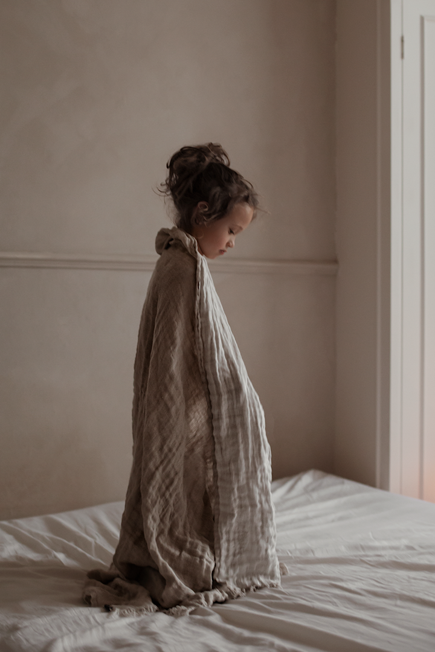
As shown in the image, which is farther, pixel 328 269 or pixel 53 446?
pixel 328 269

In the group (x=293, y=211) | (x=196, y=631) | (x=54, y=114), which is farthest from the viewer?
(x=293, y=211)

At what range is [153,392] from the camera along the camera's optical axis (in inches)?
55.4

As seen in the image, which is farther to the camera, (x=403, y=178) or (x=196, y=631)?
(x=403, y=178)

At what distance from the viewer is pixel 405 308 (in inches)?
104

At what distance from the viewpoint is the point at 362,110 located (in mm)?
2787

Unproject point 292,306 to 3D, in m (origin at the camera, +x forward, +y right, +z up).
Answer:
(2.91, 0.36, 0.09)

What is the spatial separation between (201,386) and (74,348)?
1123 mm

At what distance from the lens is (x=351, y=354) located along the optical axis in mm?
2895

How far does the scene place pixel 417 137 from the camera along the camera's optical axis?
8.68ft

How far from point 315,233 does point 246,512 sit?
5.94ft

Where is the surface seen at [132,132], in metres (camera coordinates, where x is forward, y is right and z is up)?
(2.52, -0.35, 0.80)

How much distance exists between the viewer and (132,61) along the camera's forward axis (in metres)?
2.51

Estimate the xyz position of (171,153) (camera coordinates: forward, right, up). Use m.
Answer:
(2.59, -0.19, 0.73)

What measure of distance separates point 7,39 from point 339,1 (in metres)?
1.60

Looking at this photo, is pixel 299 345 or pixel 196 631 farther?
pixel 299 345

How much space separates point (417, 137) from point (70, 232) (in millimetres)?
1535

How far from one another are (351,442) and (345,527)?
90 cm

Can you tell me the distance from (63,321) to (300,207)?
125cm

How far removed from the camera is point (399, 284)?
263 cm

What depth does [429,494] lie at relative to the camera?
270 centimetres

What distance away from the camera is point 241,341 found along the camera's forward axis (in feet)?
9.18

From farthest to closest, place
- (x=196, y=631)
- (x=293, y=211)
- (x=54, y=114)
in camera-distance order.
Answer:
(x=293, y=211) → (x=54, y=114) → (x=196, y=631)
